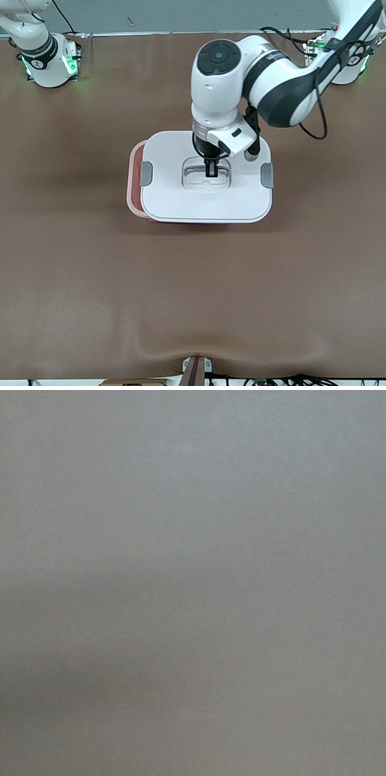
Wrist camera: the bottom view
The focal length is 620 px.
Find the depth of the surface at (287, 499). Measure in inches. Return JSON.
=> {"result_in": 23.6}
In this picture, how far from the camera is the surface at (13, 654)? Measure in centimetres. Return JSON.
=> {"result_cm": 61.2}
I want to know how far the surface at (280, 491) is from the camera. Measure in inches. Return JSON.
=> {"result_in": 23.6}
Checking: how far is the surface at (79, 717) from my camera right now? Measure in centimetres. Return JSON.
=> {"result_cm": 62.5}
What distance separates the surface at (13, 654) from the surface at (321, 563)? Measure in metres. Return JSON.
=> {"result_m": 0.319}
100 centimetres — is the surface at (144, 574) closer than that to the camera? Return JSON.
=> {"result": true}
